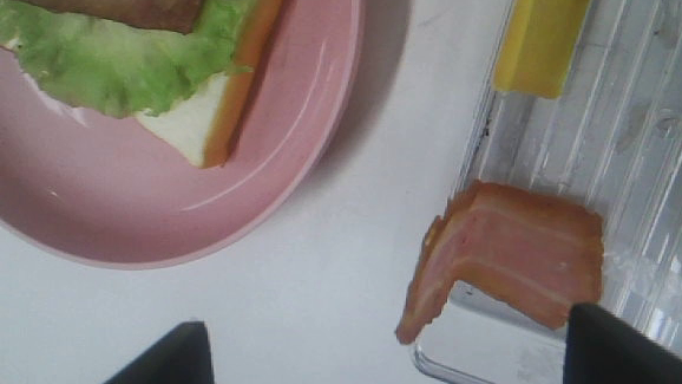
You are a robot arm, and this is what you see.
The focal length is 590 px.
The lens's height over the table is 23.8 cm.
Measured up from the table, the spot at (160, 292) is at 0.0 cm.
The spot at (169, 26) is 3.1 cm above the table.
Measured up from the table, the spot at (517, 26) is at 7.7 cm.
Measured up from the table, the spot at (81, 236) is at 2.2 cm.
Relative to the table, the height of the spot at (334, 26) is 2.1 cm.
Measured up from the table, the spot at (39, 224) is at 2.5 cm.
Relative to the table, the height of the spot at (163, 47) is 2.8 cm.
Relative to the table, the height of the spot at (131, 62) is 2.7 cm.
